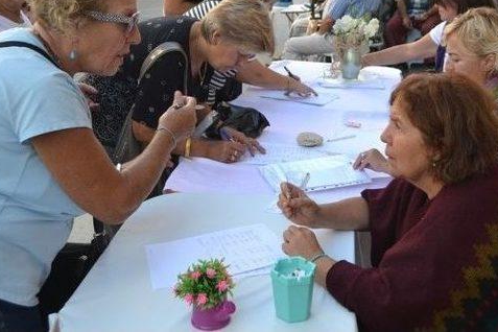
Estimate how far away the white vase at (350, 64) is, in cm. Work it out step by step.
Edge pixels: (350, 47), (350, 80)
Real size ≈ 20.0 cm
Size in pixels = 80 - 47 = 33 px
Focal length ≈ 660 px
Distance from the camera = focal length · real size / size in pixels = 660 · 20.0 / 33 = 400.0 cm
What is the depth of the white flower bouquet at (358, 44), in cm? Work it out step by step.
Edge pixels: (373, 18), (346, 80)
Real size ≈ 40.9 cm
Size in pixels = √((373 - 346)² + (80 - 18)²) = 68 px
Distance from the camera = focal length · real size / size in pixels = 660 · 40.9 / 68 = 397.0 cm
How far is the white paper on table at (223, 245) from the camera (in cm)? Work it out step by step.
Edge pixels: (148, 268), (280, 245)
Real size ≈ 37.1 cm
Size in pixels = √((280 - 148)² + (268 - 245)²) = 134 px
Distance from the camera = focal length · real size / size in pixels = 660 · 37.1 / 134 = 182.7 cm
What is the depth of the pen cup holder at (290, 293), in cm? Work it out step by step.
Edge pixels: (295, 256), (288, 323)
Real size ≈ 15.2 cm
Size in pixels = √((295 - 288)² + (323 - 256)²) = 67 px
Distance from the camera = focal length · real size / size in pixels = 660 · 15.2 / 67 = 149.7 cm
